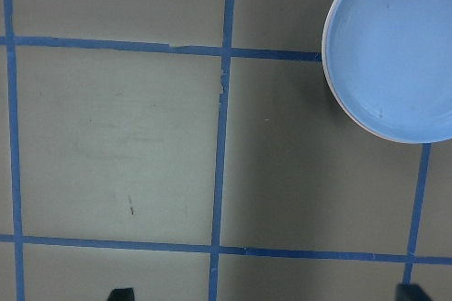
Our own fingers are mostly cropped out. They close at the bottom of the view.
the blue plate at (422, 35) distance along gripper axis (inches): 12.6
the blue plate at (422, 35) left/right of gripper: right
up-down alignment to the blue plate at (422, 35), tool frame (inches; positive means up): 5.6
